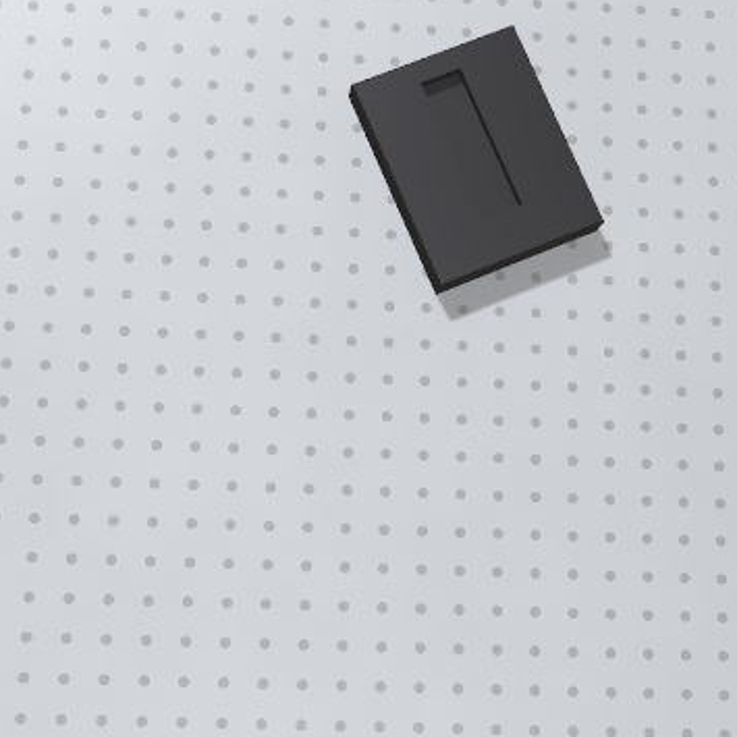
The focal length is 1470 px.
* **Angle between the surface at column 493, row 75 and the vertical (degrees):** 90
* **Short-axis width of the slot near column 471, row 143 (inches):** 0.5
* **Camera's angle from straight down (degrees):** 12
